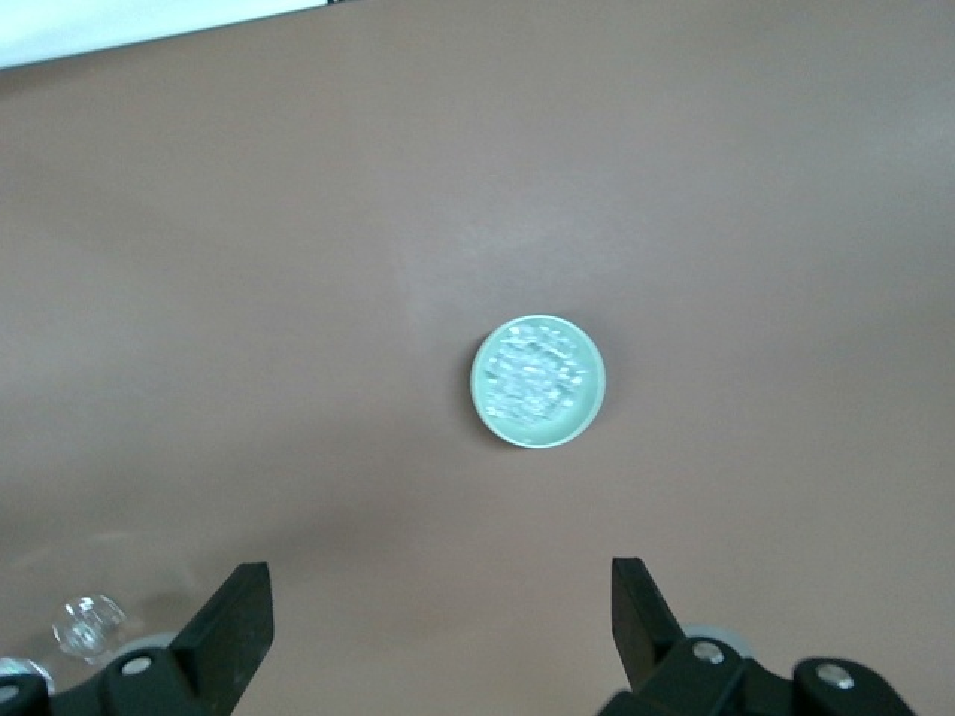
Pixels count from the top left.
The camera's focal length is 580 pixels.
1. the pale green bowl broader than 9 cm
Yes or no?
Yes.
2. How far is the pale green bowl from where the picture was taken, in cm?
~59.9 cm.
